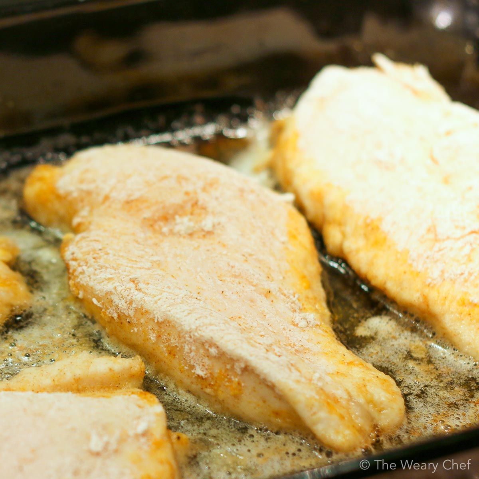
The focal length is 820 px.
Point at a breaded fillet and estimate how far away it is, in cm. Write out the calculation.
Location: (210, 286)
Edges: (41, 165), (392, 427)
Size in pixels = √((392 - 41)² + (427 - 165)²) = 438 px
True size ≈ 15.5 cm
Depth = focal length · true size / size in pixels = 820 · 15.5 / 438 = 29.0 cm
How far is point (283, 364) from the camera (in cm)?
26.1
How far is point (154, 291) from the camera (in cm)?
28.1
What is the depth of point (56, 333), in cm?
30.2
